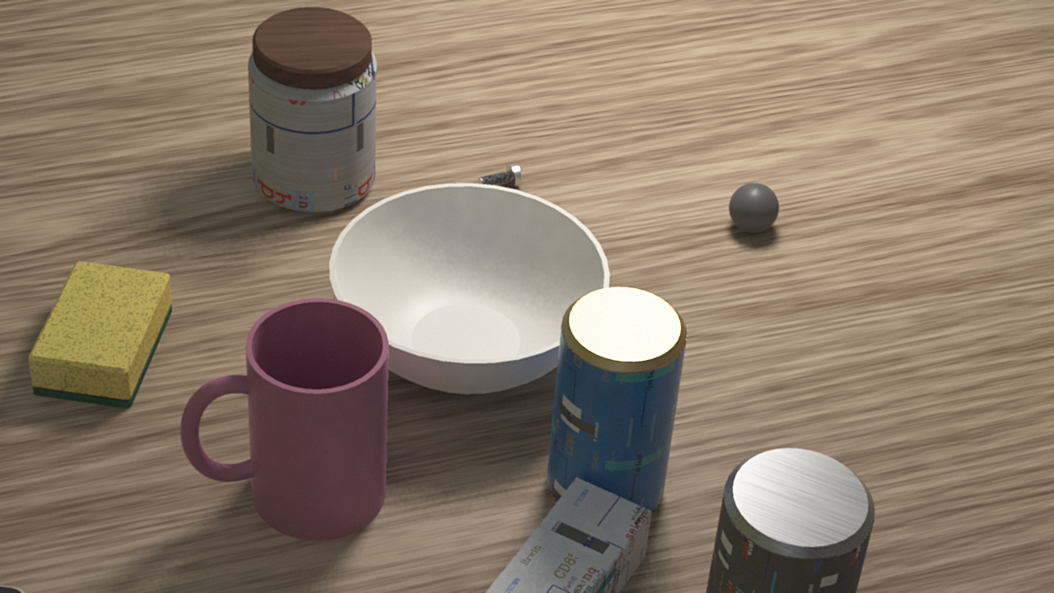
Query: What would a ruler say the can at pixel (x=617, y=394) is, lengthwise?
(a) 0.18m
(b) 0.11m
(c) 0.07m
(d) 0.04m
Result: (b)
Query: In terms of distance to the camera, which is greater: the can at pixel (x=617, y=394) or the jar?
(a) the jar
(b) the can
Result: (a)
Query: Tell me how wide the can at pixel (x=617, y=394) is.
(a) 0.04m
(b) 0.06m
Result: (b)
Query: How far is the can at pixel (x=617, y=394) from the ball at pixel (x=753, y=207)?
(a) 0.29m
(b) 0.14m
Result: (a)
Query: Would you mind estimating how wide the ball is?
(a) 0.02m
(b) 0.03m
(c) 0.01m
(d) 0.06m
Result: (b)
